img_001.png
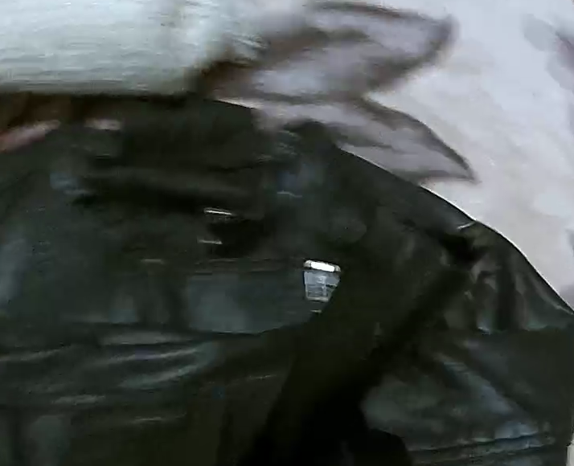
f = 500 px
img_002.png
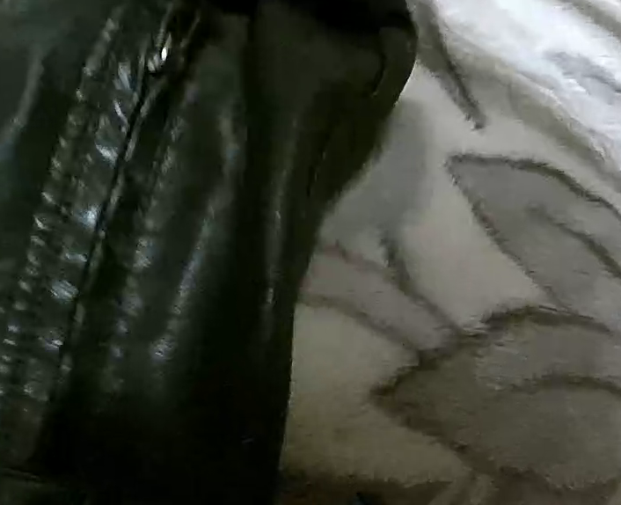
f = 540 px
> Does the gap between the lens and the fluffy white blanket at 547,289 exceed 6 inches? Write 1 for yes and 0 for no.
1
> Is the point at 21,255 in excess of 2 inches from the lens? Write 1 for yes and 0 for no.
1
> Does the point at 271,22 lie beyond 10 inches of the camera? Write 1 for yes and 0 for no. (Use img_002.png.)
0
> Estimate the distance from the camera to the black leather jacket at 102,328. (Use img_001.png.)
From where the picture was taken, the black leather jacket at 102,328 is about 9.3 inches away.
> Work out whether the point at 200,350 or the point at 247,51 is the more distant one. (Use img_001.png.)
Between the point at 200,350 and the point at 247,51, the object deeper in the scene is the point at 247,51.
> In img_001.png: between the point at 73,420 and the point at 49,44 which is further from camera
Comparing the point at 49,44 and the point at 73,420, the more distant object is the point at 49,44.
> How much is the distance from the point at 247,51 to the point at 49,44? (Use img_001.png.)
Measured point to point, the point at 247,51 and the point at 49,44 are 5.5 inches apart.
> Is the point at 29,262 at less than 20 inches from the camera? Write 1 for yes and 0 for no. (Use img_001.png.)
1
